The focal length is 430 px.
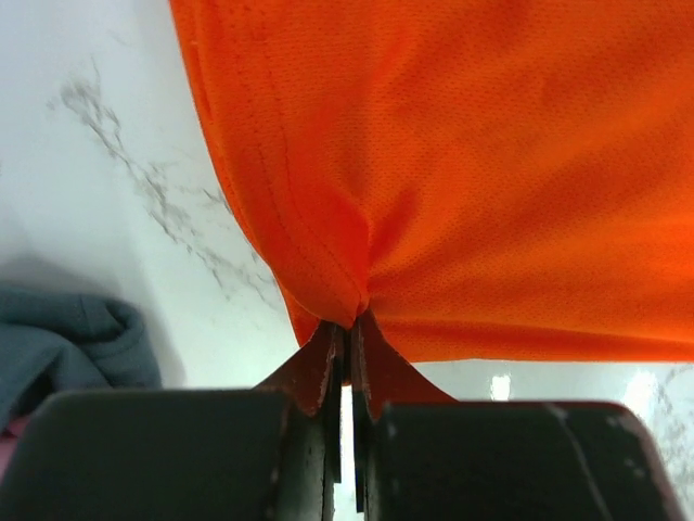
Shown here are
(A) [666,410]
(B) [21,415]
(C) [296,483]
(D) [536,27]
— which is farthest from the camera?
(A) [666,410]

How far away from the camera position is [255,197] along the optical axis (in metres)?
0.130

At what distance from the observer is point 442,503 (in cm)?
2.9

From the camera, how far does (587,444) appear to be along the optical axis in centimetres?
3.1

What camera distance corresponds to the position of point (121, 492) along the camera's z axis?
0.030 meters

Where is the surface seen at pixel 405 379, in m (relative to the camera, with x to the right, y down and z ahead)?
(0.010, 0.023, 0.084)

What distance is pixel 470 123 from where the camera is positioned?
0.123 meters

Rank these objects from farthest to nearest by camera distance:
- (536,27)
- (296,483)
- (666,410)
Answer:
(666,410) > (536,27) > (296,483)

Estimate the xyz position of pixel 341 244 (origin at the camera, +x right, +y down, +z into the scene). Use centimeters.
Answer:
(-0.4, -0.6, 13.7)

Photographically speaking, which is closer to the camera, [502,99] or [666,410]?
[502,99]

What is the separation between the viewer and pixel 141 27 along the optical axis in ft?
0.376

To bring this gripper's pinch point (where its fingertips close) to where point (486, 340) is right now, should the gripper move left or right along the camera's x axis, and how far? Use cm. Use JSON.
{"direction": "right", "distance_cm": 4.9}

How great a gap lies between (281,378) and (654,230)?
0.125 metres

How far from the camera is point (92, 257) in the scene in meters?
0.149

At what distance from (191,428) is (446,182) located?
0.370 ft

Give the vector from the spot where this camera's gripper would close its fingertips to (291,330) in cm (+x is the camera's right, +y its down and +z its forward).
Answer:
(-2.2, 0.7, 1.0)

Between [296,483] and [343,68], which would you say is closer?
[296,483]

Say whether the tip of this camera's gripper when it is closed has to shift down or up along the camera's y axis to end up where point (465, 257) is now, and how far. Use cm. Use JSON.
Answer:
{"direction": "up", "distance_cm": 2.0}

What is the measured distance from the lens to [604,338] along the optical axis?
0.149m

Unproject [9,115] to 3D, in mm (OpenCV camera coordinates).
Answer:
(-104, -44, 127)

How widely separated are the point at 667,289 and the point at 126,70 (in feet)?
0.602

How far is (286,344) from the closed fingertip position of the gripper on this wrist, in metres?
0.030

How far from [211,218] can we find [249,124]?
35 millimetres

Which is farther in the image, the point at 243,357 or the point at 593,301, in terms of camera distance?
the point at 243,357

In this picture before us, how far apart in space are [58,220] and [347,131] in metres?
0.103

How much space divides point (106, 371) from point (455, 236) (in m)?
0.131

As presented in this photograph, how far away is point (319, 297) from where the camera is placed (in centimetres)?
13.5
